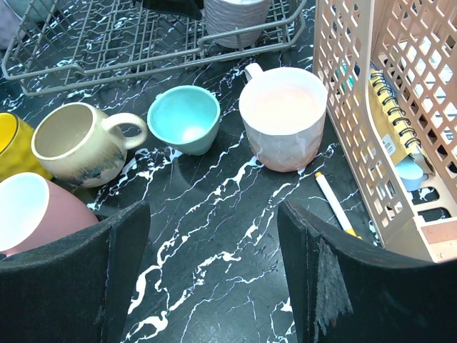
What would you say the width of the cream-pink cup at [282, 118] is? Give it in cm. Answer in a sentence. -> The physical width of the cream-pink cup at [282, 118] comes out to 8.2 cm.
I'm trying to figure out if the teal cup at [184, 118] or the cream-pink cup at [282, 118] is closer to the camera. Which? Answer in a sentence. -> Of the teal cup at [184, 118] and the cream-pink cup at [282, 118], the one in front from the camera's view is the cream-pink cup.
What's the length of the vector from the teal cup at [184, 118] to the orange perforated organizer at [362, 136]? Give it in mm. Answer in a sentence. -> The distance of the teal cup at [184, 118] from the orange perforated organizer at [362, 136] is about 226 mm.
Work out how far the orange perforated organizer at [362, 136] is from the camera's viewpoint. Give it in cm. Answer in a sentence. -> The z-distance from the camera to the orange perforated organizer at [362, 136] is 27.4 cm.
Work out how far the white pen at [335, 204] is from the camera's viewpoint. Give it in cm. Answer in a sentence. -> From where the picture was taken, the white pen at [335, 204] is about 30.3 cm away.
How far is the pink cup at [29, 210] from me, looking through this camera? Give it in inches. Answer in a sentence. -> The camera sees the pink cup at [29, 210] at a depth of 12.3 in.
